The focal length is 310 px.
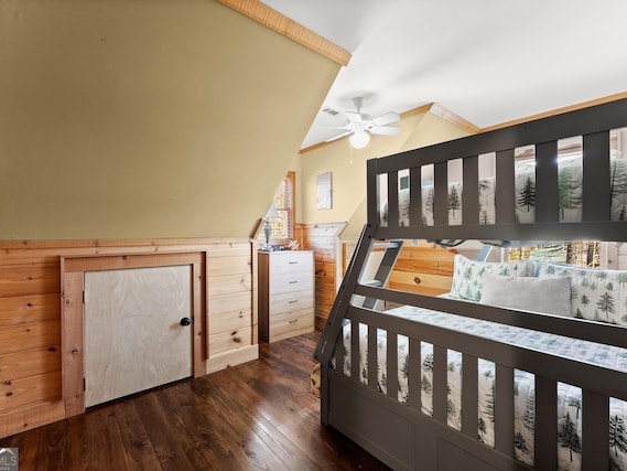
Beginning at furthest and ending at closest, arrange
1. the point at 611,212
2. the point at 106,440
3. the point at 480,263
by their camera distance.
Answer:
1. the point at 480,263
2. the point at 106,440
3. the point at 611,212

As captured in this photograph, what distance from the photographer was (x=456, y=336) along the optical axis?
4.19 feet

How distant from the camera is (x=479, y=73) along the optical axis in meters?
2.34

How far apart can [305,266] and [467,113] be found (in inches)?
91.1

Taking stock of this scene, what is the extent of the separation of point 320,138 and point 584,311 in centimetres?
296

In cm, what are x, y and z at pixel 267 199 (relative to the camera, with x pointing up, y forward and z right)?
(31, 257, -40)

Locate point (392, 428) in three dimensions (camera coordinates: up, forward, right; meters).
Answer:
(-0.94, 1.51, 0.38)

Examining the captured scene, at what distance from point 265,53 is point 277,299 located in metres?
2.37

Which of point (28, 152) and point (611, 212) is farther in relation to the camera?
point (28, 152)

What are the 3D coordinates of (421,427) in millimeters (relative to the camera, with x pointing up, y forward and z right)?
(-858, 1391, 479)

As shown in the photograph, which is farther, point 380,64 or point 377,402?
point 380,64

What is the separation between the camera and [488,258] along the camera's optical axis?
11.3ft

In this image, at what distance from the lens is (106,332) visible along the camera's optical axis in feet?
6.73

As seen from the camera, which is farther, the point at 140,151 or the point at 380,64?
the point at 380,64

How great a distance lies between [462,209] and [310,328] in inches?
107

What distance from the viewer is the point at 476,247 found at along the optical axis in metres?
3.29

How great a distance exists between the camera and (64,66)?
128 cm

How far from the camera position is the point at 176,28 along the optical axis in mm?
1363

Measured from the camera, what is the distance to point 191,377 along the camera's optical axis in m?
2.43

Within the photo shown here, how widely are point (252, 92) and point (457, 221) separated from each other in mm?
1306

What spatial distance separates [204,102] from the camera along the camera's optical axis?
5.52ft

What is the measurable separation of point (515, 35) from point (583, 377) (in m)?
1.89

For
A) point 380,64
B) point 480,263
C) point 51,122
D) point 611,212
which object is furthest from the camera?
point 480,263
